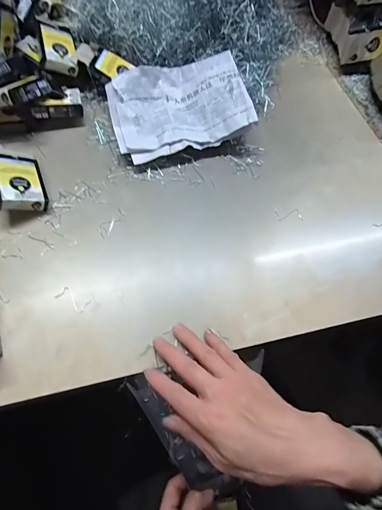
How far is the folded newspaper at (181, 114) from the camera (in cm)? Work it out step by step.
Edges: (111, 122), (246, 90)
Actual size ≈ 20.0 cm
Size in the image = √((246 − 111)² + (122 − 90)²) = 139 px
Focal length ≈ 330 px
Depth = focal length × actual size / size in the image = 330 × 20.0 / 139 = 47.5 cm
